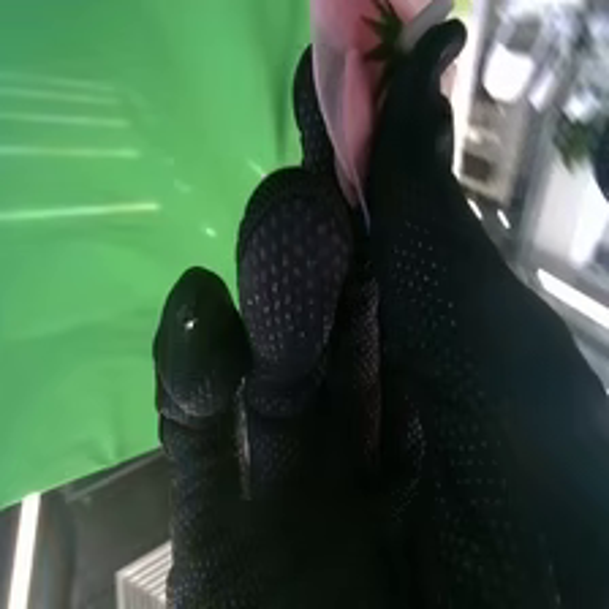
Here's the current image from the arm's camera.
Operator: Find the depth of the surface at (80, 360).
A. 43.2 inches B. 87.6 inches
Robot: A.
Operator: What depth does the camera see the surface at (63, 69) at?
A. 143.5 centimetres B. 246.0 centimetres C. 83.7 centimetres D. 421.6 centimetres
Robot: C.
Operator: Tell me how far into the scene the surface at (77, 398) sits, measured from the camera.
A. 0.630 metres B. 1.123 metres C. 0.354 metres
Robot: B.
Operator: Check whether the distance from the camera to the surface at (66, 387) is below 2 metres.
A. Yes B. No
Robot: A.
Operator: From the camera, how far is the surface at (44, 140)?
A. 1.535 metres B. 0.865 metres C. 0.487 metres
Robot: B.
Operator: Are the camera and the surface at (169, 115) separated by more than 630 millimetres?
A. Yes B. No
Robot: A.
